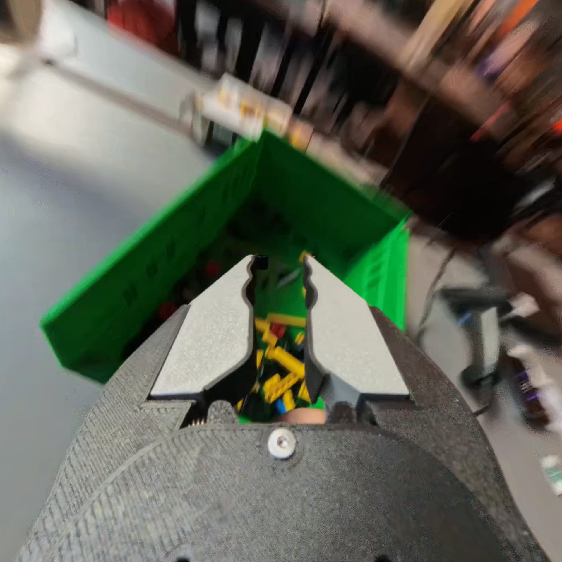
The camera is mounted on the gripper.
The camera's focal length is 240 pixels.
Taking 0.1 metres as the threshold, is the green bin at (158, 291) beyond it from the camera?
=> yep
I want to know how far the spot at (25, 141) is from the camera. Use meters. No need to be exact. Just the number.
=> 0.26
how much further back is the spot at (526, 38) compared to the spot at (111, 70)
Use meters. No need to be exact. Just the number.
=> 2.40
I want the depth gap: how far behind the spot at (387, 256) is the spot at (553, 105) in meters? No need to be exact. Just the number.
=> 3.03
